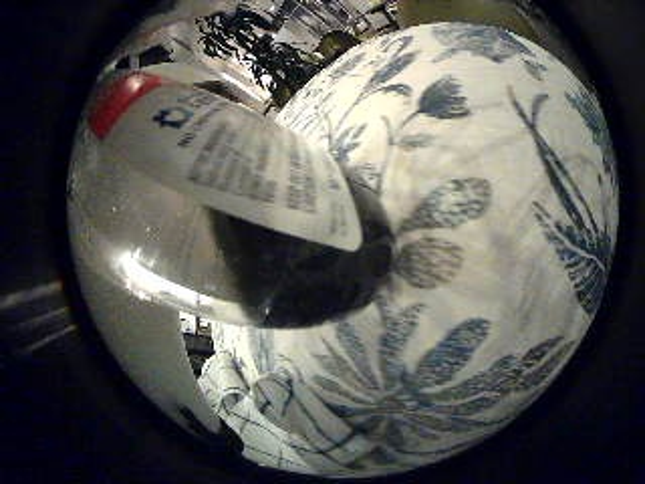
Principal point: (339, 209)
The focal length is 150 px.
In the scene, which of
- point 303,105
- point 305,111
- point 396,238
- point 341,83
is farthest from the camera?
point 303,105

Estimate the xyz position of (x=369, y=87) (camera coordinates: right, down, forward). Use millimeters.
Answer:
(24, -107, 119)

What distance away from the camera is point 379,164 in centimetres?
8.3

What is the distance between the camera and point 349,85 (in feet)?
0.490

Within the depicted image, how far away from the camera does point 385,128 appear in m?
0.088

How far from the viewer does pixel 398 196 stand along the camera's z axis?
6.8 cm

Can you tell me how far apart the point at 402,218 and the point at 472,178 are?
0.034m

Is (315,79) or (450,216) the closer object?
(450,216)

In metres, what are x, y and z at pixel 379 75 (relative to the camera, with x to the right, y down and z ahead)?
(0.035, -0.122, 0.115)

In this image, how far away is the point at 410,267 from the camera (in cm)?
5.4

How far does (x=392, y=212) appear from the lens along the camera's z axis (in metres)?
0.068

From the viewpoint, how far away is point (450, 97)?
6.2 centimetres

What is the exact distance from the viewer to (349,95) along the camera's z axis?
0.138m

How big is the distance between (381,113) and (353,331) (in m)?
0.131

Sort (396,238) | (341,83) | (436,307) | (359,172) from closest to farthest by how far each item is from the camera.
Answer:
(436,307), (396,238), (359,172), (341,83)

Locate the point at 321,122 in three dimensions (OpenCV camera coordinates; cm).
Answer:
(-2.5, -9.2, 15.9)

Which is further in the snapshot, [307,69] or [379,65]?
[307,69]

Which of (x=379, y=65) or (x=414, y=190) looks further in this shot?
(x=379, y=65)

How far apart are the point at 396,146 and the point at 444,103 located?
0.126ft

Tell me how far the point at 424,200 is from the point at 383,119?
0.211 ft

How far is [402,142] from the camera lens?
0.077 meters

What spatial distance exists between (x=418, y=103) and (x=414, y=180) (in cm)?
5.4

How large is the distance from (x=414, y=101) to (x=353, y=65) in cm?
16.5
